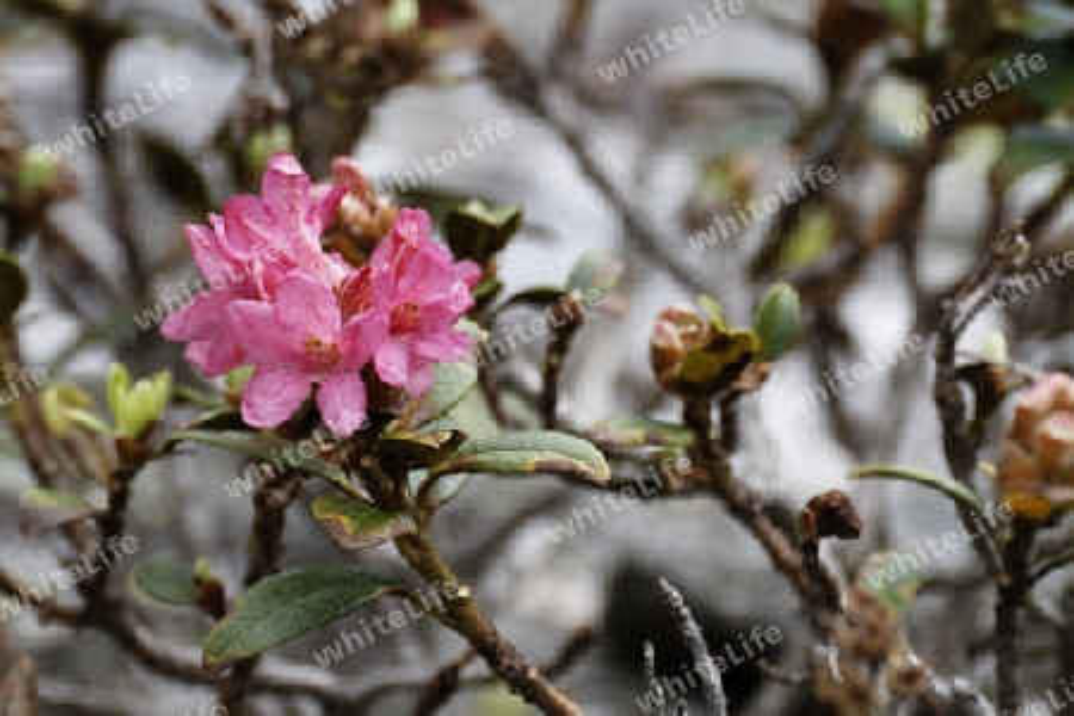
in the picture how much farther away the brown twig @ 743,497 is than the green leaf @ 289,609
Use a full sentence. Seen from the camera, the brown twig @ 743,497 lies further off than the green leaf @ 289,609 by about 1.7 in.
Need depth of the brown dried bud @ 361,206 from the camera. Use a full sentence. The distance from the camera to the brown dried bud @ 361,206 is 10.8 in.
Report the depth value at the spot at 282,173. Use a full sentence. The distance from the camera to the spot at 282,173 is 9.5 in.
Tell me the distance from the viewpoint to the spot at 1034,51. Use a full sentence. The picture puts the spot at 1034,51 at a depth of 14.3 in.
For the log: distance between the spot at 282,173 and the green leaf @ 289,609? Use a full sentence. A straight line from the spot at 282,173 to the green leaf @ 289,609 would be 2.4 in long.
